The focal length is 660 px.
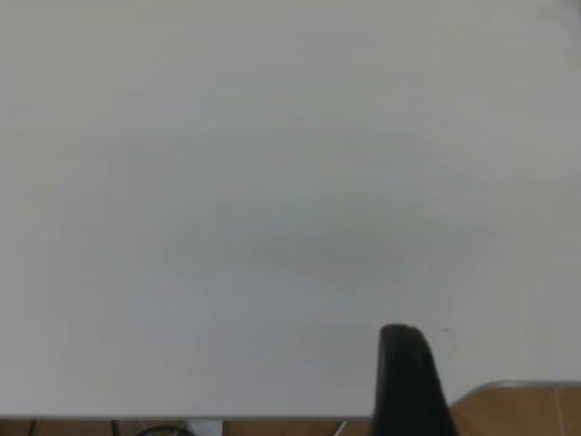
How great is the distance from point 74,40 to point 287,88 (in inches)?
8.01

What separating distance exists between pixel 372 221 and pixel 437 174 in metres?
0.07

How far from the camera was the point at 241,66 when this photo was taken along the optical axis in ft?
1.91

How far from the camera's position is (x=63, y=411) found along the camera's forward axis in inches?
17.93

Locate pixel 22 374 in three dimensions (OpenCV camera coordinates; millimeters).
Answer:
(-189, 110, 468)

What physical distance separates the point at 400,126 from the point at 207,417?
27.5 centimetres

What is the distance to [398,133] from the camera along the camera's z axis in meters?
0.54

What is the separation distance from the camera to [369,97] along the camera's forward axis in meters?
0.56

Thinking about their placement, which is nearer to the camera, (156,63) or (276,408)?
(276,408)

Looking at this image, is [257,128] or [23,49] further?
[23,49]

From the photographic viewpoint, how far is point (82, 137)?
557 mm

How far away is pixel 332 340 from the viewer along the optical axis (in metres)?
0.47

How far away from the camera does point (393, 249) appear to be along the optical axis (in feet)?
1.63

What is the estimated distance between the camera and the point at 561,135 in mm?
532

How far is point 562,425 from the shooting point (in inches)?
50.61

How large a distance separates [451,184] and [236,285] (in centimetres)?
18.6

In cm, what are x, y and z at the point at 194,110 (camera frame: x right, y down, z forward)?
(-8.2, -9.3, 56.4)

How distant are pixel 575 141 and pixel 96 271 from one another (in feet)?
1.27

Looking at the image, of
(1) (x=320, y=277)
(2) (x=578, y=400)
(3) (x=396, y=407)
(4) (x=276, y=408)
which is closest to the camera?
(3) (x=396, y=407)

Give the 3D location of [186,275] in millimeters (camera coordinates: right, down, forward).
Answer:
(-78, 43, 496)

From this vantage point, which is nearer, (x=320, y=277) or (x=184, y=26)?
(x=320, y=277)

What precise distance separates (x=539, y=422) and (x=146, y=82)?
1071 millimetres

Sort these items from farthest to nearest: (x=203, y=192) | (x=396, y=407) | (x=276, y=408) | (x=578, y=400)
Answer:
1. (x=578, y=400)
2. (x=203, y=192)
3. (x=276, y=408)
4. (x=396, y=407)
